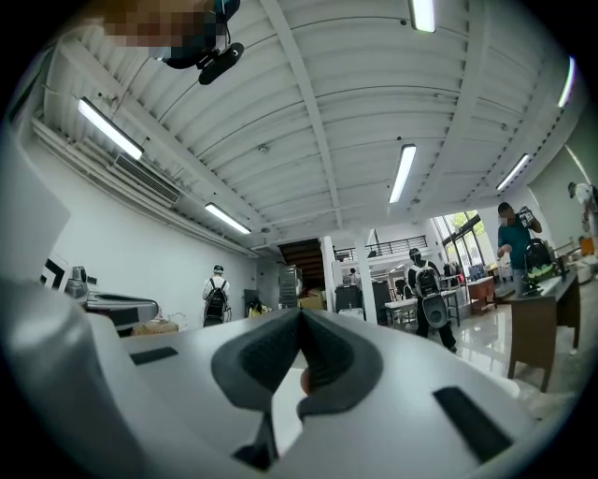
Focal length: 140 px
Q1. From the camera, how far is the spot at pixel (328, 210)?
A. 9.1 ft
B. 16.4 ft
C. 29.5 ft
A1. A. 9.1 ft

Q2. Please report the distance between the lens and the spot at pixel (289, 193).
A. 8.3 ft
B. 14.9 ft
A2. A. 8.3 ft

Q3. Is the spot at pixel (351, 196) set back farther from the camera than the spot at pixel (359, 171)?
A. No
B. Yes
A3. B. Yes

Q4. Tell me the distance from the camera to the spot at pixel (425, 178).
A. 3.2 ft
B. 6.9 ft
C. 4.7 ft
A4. B. 6.9 ft

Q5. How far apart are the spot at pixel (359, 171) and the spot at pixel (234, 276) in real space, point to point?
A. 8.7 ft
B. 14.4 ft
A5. B. 14.4 ft

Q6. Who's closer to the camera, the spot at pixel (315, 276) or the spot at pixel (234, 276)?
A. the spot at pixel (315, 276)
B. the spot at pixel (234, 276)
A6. B. the spot at pixel (234, 276)

